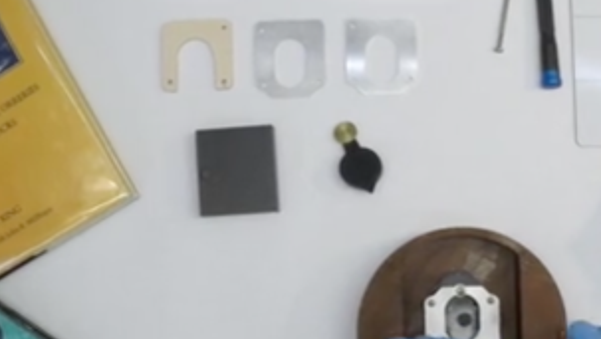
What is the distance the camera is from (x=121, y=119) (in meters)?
0.93

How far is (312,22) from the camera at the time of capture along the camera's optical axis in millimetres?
939

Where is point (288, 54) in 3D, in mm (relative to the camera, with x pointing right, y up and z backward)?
(-13, 125, -939)

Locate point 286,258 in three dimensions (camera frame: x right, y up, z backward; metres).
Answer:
(-0.01, -0.09, -0.91)

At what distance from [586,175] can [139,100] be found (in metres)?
0.49

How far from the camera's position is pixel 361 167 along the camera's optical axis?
898 millimetres

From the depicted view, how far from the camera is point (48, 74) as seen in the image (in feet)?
3.03

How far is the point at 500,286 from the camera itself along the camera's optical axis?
2.90ft

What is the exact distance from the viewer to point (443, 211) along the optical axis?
912 millimetres

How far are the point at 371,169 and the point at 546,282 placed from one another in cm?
21

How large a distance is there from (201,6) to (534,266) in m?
0.45

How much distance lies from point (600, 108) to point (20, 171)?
0.62 meters

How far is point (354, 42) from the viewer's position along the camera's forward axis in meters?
0.93

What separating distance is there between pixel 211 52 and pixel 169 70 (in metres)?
0.05

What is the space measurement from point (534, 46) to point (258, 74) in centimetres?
30

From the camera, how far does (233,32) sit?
0.94 meters

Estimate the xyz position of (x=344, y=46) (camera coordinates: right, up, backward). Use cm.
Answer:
(5, 13, -94)

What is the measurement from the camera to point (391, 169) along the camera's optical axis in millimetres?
918
